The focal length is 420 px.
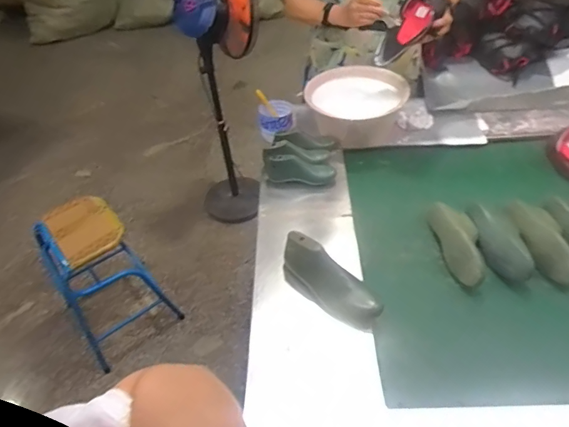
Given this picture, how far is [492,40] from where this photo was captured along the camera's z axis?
1.564 meters

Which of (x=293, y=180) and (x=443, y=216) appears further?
(x=293, y=180)

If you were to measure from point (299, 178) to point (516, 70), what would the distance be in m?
0.924

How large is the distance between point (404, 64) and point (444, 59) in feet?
0.694

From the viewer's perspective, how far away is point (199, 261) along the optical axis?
6.471 ft

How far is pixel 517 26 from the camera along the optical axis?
1477 millimetres

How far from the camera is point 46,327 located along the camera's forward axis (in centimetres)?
177.8

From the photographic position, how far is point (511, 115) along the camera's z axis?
138.4 centimetres

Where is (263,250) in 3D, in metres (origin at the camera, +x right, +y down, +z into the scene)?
(-0.051, 0.088, 1.021)

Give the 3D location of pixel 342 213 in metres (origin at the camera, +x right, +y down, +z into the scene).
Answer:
(0.151, 0.001, 1.097)

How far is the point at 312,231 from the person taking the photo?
1065mm

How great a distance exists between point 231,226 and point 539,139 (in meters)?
1.359

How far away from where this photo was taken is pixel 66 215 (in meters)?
1.475

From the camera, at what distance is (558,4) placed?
1.648 metres

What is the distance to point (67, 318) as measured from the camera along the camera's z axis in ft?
5.894

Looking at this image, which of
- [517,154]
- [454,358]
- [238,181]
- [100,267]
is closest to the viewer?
[454,358]

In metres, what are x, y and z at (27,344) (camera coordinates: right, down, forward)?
(-1.055, 0.536, 1.737)

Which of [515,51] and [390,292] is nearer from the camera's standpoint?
[390,292]

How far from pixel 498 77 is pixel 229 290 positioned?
52.92 inches

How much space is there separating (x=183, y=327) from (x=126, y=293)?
0.330 meters

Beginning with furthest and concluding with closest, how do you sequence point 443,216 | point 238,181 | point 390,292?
point 238,181
point 443,216
point 390,292

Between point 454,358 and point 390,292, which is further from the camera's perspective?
point 390,292

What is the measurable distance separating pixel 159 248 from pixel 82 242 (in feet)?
2.227
